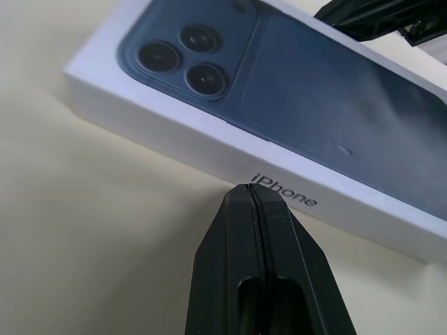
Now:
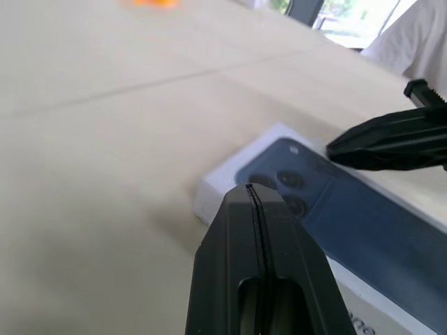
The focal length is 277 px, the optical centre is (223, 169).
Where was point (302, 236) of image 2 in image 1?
on the gripper
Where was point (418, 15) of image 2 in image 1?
out of view
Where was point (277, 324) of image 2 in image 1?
on the gripper
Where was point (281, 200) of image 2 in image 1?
on the gripper
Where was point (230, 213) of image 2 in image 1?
on the gripper
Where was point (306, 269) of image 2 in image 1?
on the gripper
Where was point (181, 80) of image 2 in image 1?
out of view
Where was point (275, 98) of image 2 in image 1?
out of view
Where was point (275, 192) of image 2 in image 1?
on the gripper
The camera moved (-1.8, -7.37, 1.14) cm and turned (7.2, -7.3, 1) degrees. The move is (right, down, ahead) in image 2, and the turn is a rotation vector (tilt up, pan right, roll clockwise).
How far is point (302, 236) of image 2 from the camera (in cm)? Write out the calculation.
In image 1: it moves with the camera, so can't triangulate
Depth ≈ 6.8 cm
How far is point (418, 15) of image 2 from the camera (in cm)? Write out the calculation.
In image 1: out of view, so can't triangulate
Depth ≈ 83.2 cm
